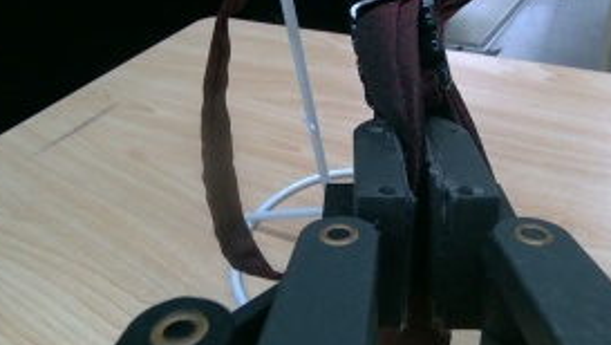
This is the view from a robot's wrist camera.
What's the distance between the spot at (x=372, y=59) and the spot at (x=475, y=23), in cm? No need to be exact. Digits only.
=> 209
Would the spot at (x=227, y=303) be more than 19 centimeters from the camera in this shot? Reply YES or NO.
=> YES
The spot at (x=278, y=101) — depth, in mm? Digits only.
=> 451
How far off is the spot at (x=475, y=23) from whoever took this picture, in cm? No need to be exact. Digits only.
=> 196
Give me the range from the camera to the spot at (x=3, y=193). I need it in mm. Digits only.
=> 434
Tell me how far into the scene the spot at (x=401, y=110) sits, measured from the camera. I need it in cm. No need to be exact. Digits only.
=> 9
